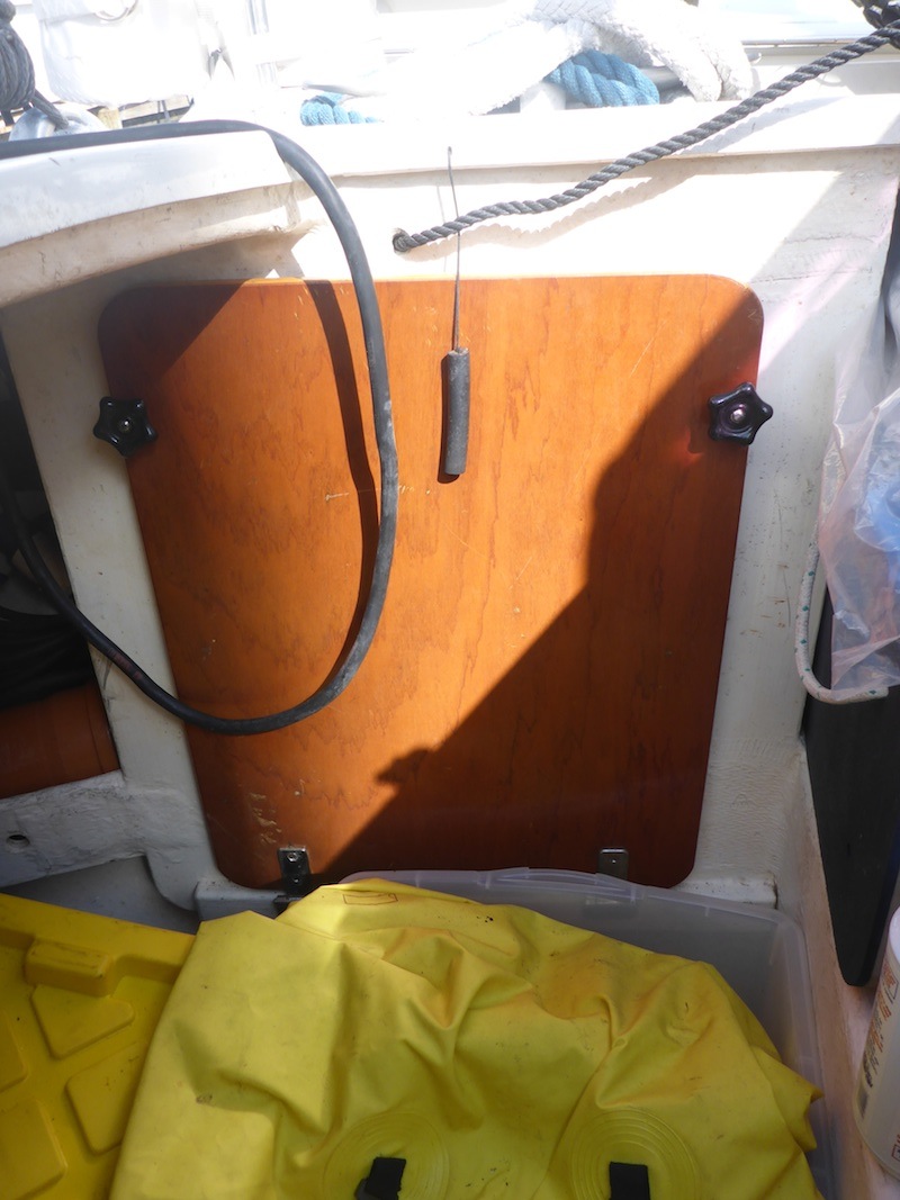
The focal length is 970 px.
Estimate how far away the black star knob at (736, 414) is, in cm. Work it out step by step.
Edge pixels: (708, 414), (773, 414)
Real size ≈ 4.6 cm
Size in pixels = 773 − 708 = 65 px
Distance from the camera = focal length × real size / size in pixels = 970 × 4.6 / 65 = 68.6 cm
